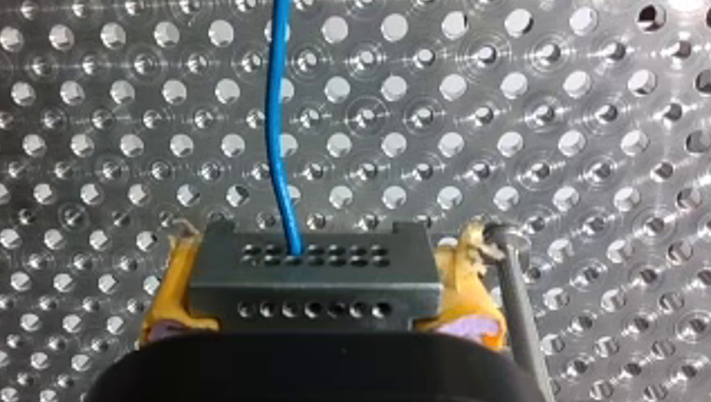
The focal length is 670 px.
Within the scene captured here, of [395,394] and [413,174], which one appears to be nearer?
[395,394]

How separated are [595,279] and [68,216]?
0.208 meters

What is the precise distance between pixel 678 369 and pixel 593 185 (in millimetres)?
84

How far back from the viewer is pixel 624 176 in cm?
24.0

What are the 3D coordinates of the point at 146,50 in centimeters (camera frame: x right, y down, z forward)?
(-7.5, -5.4, 24.1)

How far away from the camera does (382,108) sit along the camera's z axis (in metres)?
0.240

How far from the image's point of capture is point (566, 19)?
8.83 inches

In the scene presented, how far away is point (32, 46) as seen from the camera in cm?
24.4

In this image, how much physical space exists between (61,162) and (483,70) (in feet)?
0.538

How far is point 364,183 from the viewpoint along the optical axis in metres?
0.251

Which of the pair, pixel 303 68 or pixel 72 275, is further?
pixel 72 275

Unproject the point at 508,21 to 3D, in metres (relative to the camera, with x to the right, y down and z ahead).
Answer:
(0.050, -0.059, 0.226)

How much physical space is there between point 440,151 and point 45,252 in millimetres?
168

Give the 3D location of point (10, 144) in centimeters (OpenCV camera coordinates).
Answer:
(-13.6, -2.2, 25.9)

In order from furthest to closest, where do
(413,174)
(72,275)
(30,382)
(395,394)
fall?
1. (30,382)
2. (72,275)
3. (413,174)
4. (395,394)

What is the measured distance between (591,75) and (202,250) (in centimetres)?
15.8

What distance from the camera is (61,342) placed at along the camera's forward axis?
294 mm

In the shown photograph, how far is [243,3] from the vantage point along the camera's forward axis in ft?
0.762

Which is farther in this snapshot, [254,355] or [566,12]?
[566,12]

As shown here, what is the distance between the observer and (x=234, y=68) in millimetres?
240

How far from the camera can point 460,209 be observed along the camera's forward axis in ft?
0.822

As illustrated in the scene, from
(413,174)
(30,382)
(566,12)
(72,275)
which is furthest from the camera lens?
(30,382)

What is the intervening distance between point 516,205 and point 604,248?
0.116ft
